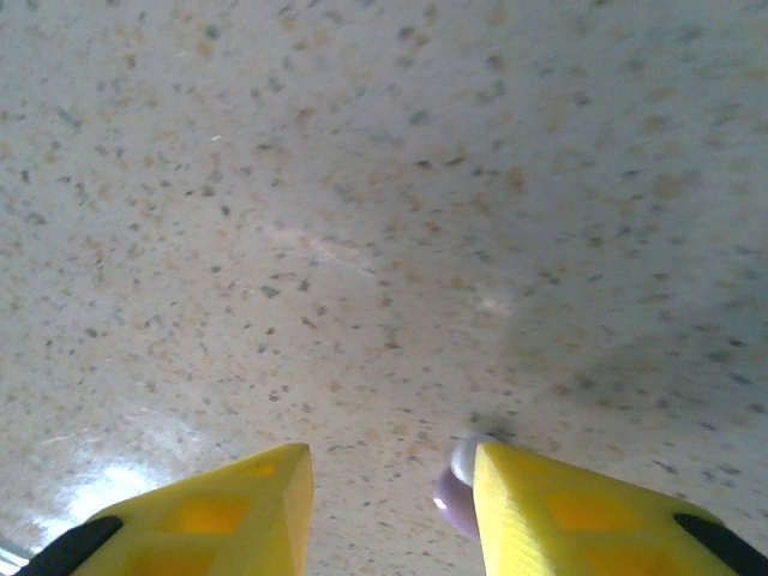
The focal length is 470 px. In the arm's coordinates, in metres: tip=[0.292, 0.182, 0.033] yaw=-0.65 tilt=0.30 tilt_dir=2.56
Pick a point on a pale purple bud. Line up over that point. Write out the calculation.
Pale purple bud: pixel (455, 495)
Spot straight below the gripper: (420, 394)
Gap right in the picture ≈ 0.012 m
Gap up in the picture ≈ -0.022 m
Picture right, in the arm's axes = (cos(yaw), sin(yaw)) = (cos(-0.65), sin(-0.65)) = (0.796, -0.605)
Picture up, in the arm's axes = (-sin(yaw), cos(yaw)) = (0.605, 0.796)
Move = gap right * picture right + gap up * picture up = 0.012 * (0.796, -0.605) + (-0.022) * (0.605, 0.796) = (-0.004, -0.025) m
New position = tip + move = (0.292, 0.182) + (-0.004, -0.025) = (0.288, 0.157) m
Length of the move = sqrt((-0.004)^2 + (-0.025)^2) = 0.025 m
Lined up before moving (within 0.02 m)? 0.025 >= 0.02, so no
